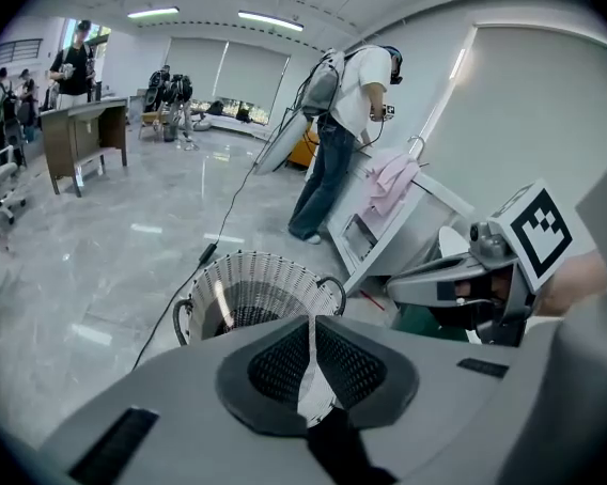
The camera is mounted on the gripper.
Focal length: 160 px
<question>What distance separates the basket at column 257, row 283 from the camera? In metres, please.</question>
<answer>0.562 m.</answer>
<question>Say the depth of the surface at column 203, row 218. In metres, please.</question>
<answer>1.069 m.</answer>
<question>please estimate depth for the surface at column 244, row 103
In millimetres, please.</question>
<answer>3381 mm.</answer>
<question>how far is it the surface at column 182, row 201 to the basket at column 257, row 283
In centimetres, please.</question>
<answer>109.8 cm.</answer>
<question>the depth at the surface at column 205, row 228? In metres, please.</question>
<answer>1.011 m.</answer>
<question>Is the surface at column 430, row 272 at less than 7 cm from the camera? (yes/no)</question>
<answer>No.</answer>
